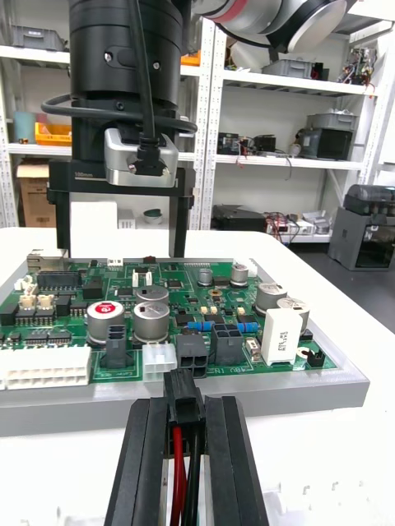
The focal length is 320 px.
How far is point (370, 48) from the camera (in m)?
2.715
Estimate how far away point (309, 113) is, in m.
2.943
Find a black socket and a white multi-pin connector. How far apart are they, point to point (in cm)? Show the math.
Black socket: at (192, 351), depth ≈ 14.9 cm
White multi-pin connector: at (40, 366), depth ≈ 13.8 cm
Offset across the image ≈ 6.5 cm
Depth offset = 14.9 - 13.8 = 1.1 cm
Distance = √(offset across the image² + depth offset²) = √(6.5² + 1.1²) = 6.6 cm
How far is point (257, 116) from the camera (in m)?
2.852
